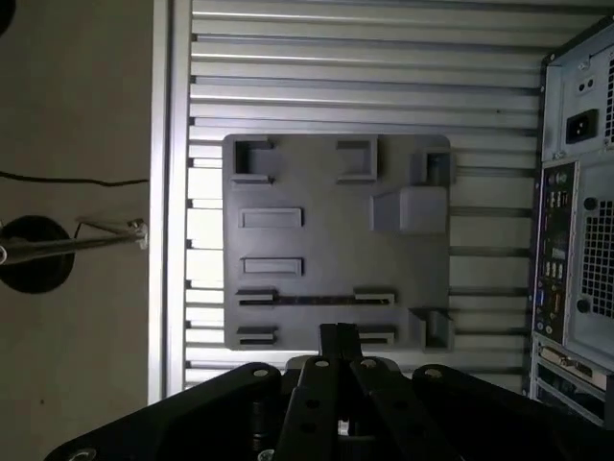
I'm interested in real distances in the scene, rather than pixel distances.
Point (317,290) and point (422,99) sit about 8.2 inches from each other.
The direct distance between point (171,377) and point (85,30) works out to 45.9 inches.
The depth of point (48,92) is 44.0 inches.
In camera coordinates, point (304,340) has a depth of 14.3 inches.
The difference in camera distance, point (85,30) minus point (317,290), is 29.3 inches.
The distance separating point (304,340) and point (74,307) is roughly 41.1 inches.
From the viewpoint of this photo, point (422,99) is 14.3 inches away.
